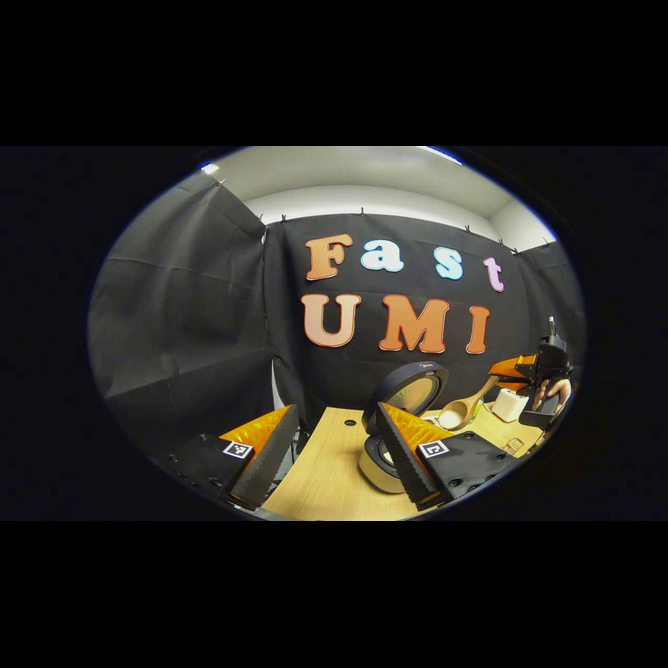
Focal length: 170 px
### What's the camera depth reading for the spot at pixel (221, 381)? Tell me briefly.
Roughly 0.544 m.

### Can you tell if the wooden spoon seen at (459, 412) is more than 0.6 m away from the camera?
Nope

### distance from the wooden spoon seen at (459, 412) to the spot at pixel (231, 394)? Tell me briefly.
My estimate is 0.807 m.

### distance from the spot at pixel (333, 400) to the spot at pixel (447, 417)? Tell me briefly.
~0.780 m

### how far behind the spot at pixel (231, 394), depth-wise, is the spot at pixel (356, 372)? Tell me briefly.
Estimated 0.285 m.

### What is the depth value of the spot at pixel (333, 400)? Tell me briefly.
Its depth is about 0.955 m.

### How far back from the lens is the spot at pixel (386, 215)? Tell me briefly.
Depth: 0.747 m.

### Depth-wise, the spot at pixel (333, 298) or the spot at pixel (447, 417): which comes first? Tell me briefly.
The spot at pixel (447, 417), by the look of it.

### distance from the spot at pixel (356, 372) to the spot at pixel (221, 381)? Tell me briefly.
It comes to 0.667 m.

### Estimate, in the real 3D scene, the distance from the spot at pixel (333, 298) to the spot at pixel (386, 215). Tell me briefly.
Close to 0.732 m.

